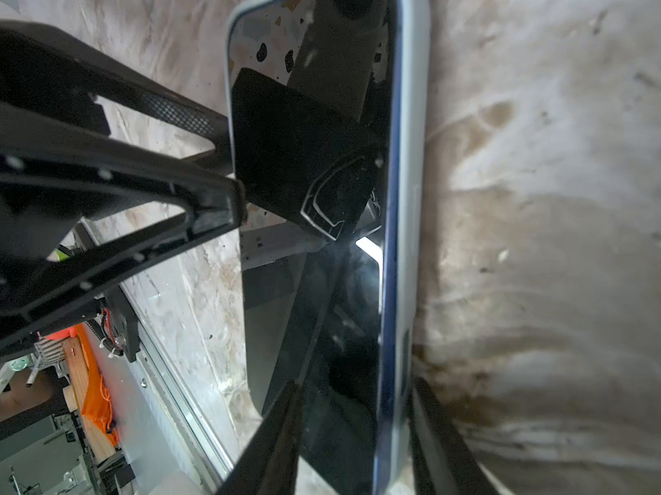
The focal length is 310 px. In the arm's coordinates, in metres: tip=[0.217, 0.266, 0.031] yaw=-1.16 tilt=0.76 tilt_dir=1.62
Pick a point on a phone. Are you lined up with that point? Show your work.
Phone: at (341, 17)
Going straight down, the gripper lands at: (353, 395)
Gap right in the picture: about -0.002 m
Gap up in the picture: about 0.098 m
Picture right, in the arm's axes = (cos(yaw), sin(yaw)) = (cos(-1.16), sin(-1.16)) = (0.399, -0.917)
Picture up, in the arm's axes = (-sin(yaw), cos(yaw)) = (0.917, 0.399)
Move = gap right * picture right + gap up * picture up = -0.002 * (0.399, -0.917) + 0.098 * (0.917, 0.399) = (0.089, 0.041) m
Goal = tip + move = (0.217, 0.266) + (0.089, 0.041) = (0.306, 0.307) m
Length of the move = sqrt(0.089^2 + 0.041^2) = 0.098 m
Lined up (within 0.02 m)? 0.098 >= 0.02, so no
